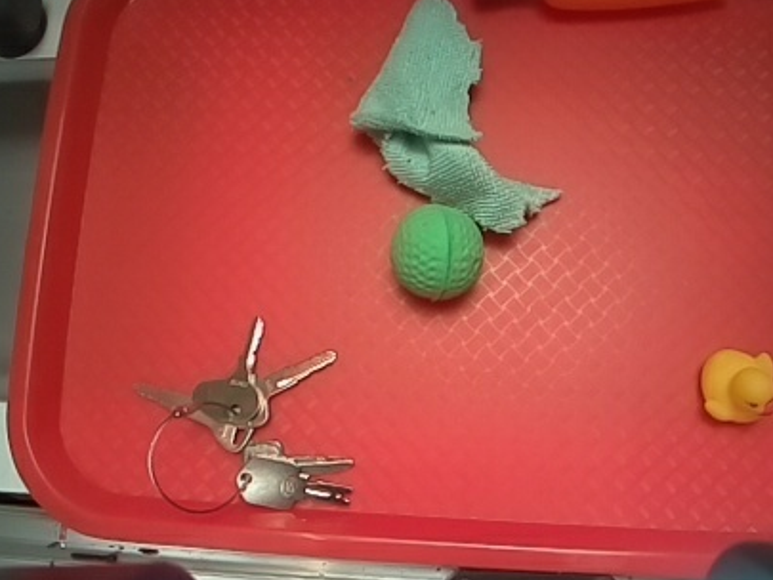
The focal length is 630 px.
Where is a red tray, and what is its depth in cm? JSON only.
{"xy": [659, 195], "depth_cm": 30.9}
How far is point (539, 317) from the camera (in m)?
0.304
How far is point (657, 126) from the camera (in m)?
0.312
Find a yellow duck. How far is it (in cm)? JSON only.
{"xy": [739, 388], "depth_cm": 28.5}
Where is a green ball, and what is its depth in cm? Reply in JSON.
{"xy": [439, 252], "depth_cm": 28.3}
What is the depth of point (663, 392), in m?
0.300
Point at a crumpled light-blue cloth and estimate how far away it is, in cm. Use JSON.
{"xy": [432, 121], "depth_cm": 30.1}
